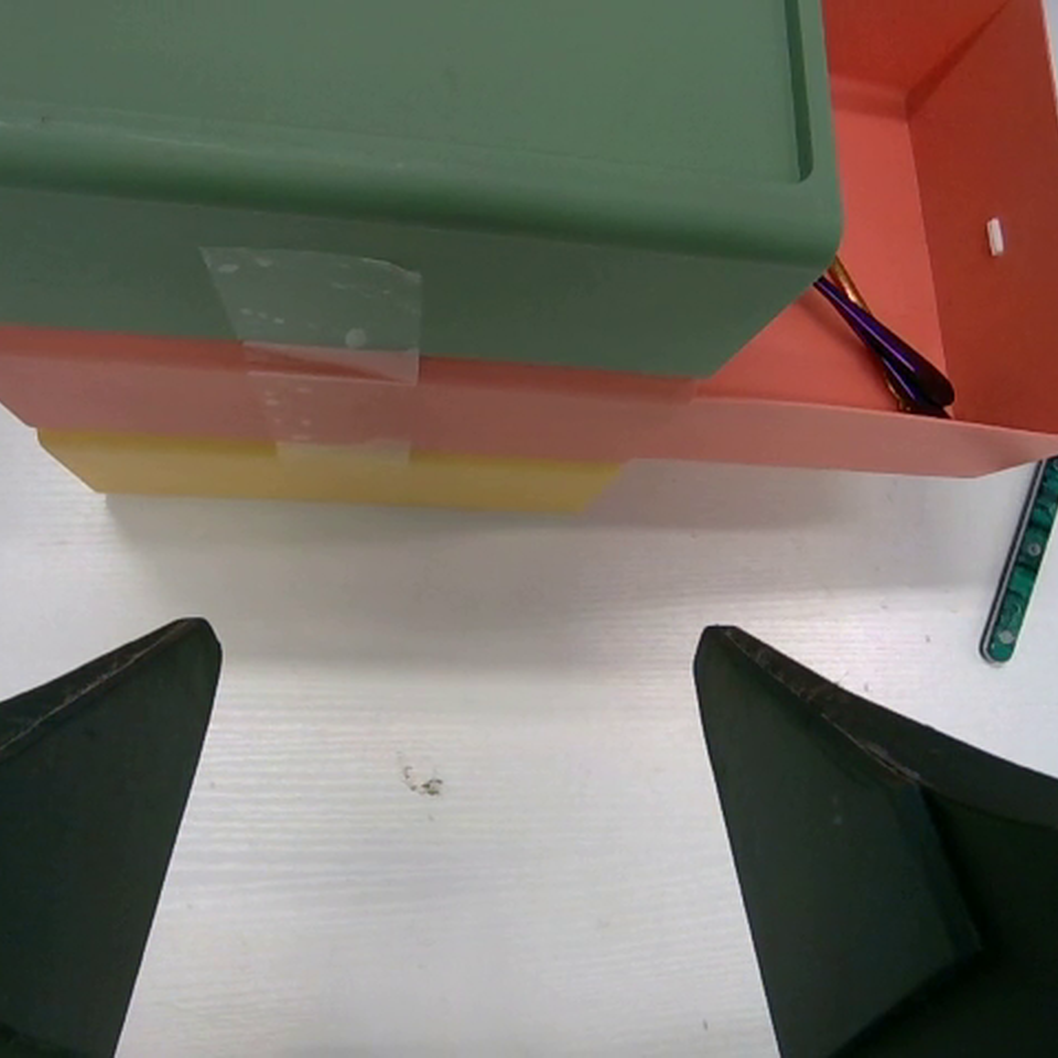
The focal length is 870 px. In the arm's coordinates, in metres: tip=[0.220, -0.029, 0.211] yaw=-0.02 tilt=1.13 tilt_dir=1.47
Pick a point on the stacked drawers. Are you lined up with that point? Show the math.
Stacked drawers: at (320, 133)
Going straight down, the gripper lands at: (390, 704)
Gap right in the image ~ -0.026 m
Gap up in the image ~ 0.088 m
Image right, in the arm's axes = (cos(yaw), sin(yaw)) = (cos(-0.02), sin(-0.02)) = (1.000, -0.020)
Image up, in the arm's axes = (-sin(yaw), cos(yaw)) = (0.020, 1.000)
Move = gap right * image right + gap up * image up = -0.026 * (1.000, -0.020) + 0.088 * (0.020, 1.000) = (-0.024, 0.089) m
New position = tip + move = (0.220, -0.029) + (-0.024, 0.089) = (0.196, 0.060) m
Length of the move = sqrt((-0.024)**2 + 0.089**2) = 0.092 m
Lined up (within 0.02 m)? 0.092 >= 0.02, so no
